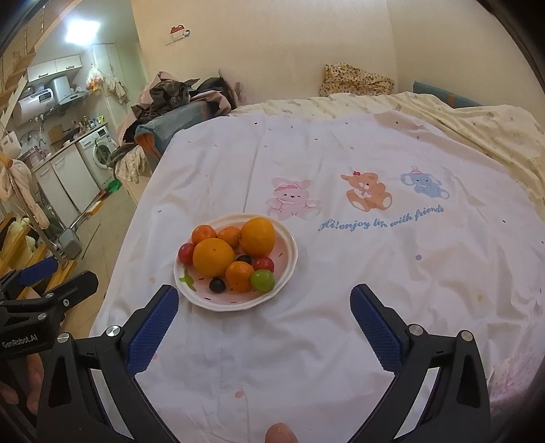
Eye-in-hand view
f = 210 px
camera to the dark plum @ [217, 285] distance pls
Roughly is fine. 12in
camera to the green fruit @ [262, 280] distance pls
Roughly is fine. 10in
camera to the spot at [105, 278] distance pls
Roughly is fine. 41in
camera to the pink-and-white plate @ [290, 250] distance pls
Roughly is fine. 13in
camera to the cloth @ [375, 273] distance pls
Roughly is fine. 10in
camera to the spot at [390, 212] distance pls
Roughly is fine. 14in
